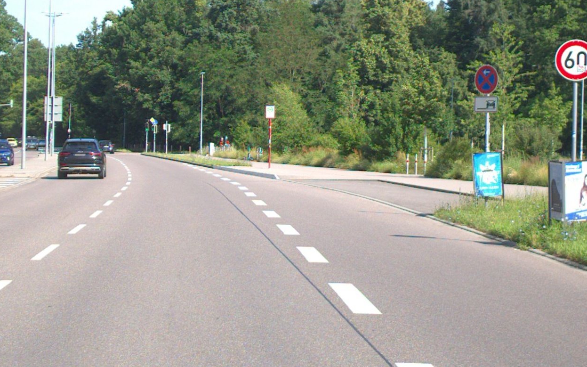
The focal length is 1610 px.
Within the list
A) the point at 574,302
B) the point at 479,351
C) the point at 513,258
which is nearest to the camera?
the point at 479,351

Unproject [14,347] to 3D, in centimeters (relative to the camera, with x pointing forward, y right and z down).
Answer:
(1175, -204, 119)

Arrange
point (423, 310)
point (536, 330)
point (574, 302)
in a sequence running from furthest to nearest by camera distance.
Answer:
1. point (574, 302)
2. point (423, 310)
3. point (536, 330)

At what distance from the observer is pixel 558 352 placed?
12.1 m

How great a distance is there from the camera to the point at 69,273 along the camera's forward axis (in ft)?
58.7

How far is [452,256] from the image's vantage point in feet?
71.1

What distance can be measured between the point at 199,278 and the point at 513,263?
204 inches

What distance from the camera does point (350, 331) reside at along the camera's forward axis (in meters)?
12.8

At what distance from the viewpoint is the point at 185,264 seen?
19.6 metres

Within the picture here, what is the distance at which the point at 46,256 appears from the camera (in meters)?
20.1

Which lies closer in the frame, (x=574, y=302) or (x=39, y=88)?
(x=574, y=302)

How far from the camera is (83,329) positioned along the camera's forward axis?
12.9 meters

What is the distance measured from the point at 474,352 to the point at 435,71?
68.4m

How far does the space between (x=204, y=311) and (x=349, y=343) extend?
98.1 inches

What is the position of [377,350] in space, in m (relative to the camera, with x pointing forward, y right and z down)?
(11.77, 0.61, 1.20)

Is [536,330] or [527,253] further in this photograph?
[527,253]

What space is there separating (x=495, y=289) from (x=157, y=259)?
4982 mm

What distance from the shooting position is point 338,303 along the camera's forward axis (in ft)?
49.4

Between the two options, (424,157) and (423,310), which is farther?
(424,157)

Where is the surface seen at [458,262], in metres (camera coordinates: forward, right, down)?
(20.74, 2.12, 1.01)

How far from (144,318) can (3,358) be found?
8.67ft

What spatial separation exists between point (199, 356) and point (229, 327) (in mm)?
1864

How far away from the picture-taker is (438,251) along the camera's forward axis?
2286 centimetres
